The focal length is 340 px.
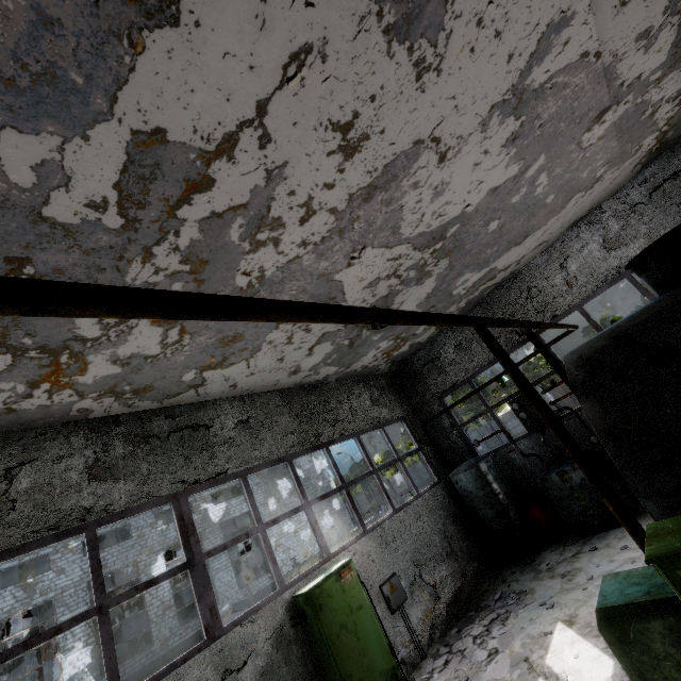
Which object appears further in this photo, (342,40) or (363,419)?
(363,419)

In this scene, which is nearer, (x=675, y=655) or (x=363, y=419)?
(x=675, y=655)

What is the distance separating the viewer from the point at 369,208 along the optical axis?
5160 millimetres

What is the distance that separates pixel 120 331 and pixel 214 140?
3076 mm

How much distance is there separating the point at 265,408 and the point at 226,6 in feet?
25.5

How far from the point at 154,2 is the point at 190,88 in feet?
1.84

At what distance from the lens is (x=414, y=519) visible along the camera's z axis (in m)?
9.68

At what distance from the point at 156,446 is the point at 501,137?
27.0 feet

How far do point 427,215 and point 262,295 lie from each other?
320 centimetres

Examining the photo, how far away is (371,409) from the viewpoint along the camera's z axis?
11.5 m

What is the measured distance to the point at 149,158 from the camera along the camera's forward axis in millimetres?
3203

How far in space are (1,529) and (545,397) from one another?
39.9ft

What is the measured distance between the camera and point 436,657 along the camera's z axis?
7168 millimetres

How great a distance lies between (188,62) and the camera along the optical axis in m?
2.75

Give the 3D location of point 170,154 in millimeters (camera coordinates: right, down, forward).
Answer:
(-1627, -1780, 3264)

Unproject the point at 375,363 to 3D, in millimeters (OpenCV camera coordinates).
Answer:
(1195, 791, 11766)

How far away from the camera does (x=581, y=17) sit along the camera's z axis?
410cm

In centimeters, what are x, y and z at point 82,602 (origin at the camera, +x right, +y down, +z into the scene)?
(-1604, 1631, 2117)

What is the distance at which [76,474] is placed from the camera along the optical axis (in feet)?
19.0

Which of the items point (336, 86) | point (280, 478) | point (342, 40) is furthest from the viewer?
point (280, 478)

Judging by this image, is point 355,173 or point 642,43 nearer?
point 355,173

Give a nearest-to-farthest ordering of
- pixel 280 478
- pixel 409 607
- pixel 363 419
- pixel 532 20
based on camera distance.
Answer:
pixel 532 20
pixel 409 607
pixel 363 419
pixel 280 478

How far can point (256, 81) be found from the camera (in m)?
3.09
